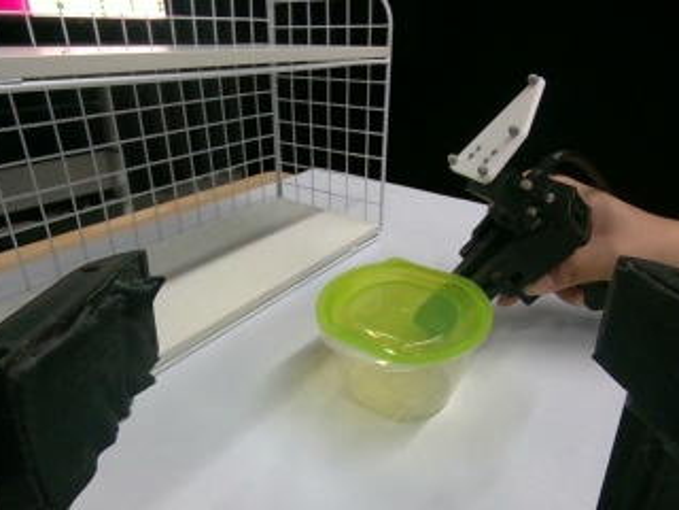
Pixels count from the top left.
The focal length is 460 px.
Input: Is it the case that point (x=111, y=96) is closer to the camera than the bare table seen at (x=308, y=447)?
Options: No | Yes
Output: No
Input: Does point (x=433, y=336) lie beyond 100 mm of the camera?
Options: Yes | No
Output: Yes
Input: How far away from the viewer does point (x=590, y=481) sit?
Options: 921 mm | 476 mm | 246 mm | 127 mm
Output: 246 mm
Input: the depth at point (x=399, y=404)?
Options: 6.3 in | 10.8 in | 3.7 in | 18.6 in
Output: 10.8 in
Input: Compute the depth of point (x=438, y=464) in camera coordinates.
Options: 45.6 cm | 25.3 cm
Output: 25.3 cm
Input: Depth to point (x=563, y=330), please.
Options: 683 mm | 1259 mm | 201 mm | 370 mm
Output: 370 mm
